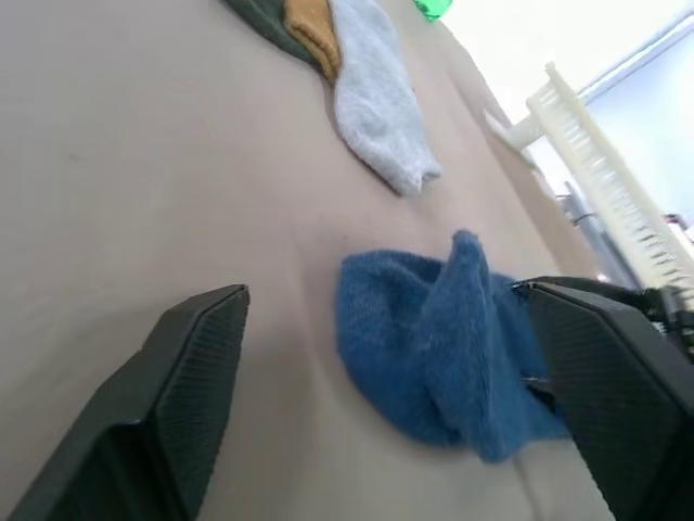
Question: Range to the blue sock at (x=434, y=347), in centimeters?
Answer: 13.4 cm

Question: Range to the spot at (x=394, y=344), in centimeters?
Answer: 14.4 cm

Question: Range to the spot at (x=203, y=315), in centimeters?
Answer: 7.7 cm

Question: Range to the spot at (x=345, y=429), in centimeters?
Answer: 12.4 cm

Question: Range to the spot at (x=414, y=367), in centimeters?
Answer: 13.8 cm

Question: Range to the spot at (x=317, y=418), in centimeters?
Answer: 11.9 cm

